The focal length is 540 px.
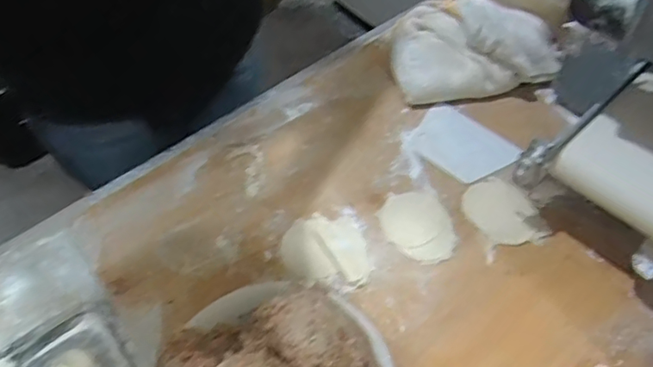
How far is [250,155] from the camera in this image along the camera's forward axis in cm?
66.6

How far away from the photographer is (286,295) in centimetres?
42.8

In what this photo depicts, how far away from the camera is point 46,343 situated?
559 millimetres

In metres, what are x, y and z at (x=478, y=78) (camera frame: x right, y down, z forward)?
(0.194, -0.134, 0.686)

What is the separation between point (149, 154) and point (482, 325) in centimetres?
47.0

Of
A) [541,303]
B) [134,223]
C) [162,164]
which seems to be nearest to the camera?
[541,303]

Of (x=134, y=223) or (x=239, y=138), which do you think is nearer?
(x=134, y=223)

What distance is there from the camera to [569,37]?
60.6 cm

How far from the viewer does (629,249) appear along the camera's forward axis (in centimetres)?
57.7

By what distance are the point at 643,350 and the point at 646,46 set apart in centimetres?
27.4

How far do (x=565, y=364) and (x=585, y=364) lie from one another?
0.017 meters

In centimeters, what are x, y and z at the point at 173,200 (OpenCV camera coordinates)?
(-18.0, 2.0, 63.1)

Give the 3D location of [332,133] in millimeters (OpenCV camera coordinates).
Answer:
(8, -63, 674)

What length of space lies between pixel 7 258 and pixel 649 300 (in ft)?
2.287

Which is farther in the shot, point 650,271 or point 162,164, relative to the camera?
point 162,164

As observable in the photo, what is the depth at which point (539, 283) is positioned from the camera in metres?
0.540

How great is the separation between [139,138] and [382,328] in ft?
1.321

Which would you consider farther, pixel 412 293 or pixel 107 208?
pixel 107 208

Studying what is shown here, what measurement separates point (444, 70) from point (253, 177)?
0.922 feet

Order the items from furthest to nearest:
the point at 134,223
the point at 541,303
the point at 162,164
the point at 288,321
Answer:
the point at 162,164 → the point at 134,223 → the point at 541,303 → the point at 288,321

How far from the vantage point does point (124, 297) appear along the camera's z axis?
0.565m

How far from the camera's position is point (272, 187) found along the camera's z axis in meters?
0.632

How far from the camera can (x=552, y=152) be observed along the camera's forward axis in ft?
1.728
